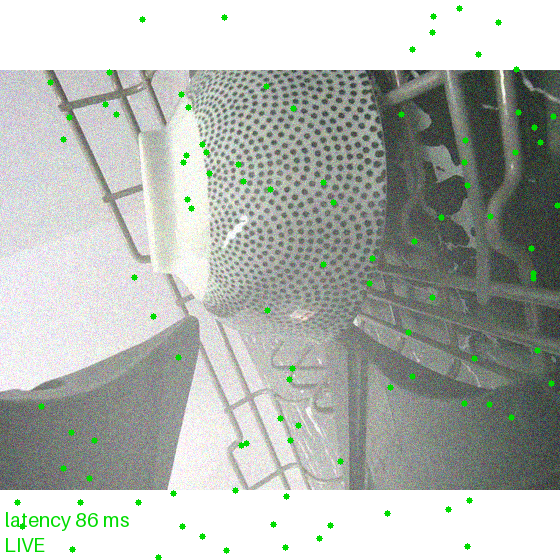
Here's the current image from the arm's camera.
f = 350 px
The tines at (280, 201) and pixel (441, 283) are 0.061 m apart.
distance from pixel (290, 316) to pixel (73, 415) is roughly 0.067 m
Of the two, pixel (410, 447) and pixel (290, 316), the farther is pixel (290, 316).
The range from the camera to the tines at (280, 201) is 0.094 m.
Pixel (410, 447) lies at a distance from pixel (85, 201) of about 0.563 m.
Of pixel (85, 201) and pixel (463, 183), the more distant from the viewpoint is pixel (85, 201).
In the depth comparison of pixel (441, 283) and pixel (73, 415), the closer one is pixel (73, 415).
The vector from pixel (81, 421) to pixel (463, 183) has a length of 0.110 m.
